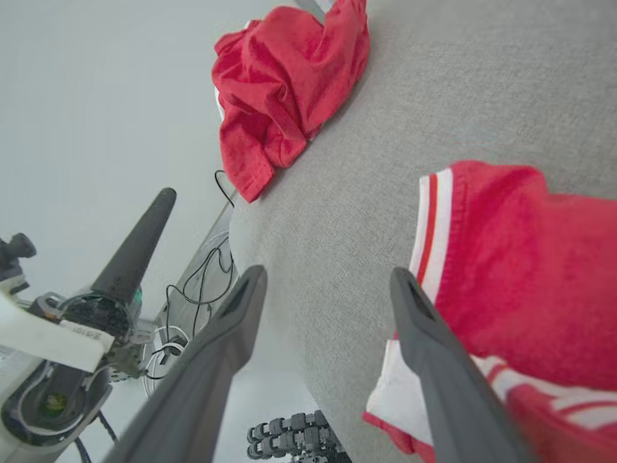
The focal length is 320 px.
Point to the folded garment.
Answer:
[564,289]

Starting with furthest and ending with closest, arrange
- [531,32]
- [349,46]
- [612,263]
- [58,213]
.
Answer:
[58,213]
[349,46]
[531,32]
[612,263]

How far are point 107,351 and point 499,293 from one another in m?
0.218

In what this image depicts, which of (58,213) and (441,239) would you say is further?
(58,213)

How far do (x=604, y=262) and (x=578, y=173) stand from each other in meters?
0.061

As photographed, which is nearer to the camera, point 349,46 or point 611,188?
point 611,188

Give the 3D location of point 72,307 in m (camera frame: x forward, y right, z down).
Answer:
(0.198, -0.143, 0.046)

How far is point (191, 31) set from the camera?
0.713 meters

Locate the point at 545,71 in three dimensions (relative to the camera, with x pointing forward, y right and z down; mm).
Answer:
(162, 131, -88)

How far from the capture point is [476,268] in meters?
0.129

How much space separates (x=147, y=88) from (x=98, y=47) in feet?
0.365

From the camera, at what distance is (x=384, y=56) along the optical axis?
0.282m

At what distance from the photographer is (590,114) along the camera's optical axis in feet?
0.450

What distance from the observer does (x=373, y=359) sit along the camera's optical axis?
183 millimetres

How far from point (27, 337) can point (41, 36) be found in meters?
0.693

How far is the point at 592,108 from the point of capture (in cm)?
13.8

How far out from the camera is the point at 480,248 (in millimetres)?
129

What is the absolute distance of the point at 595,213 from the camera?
0.099 m
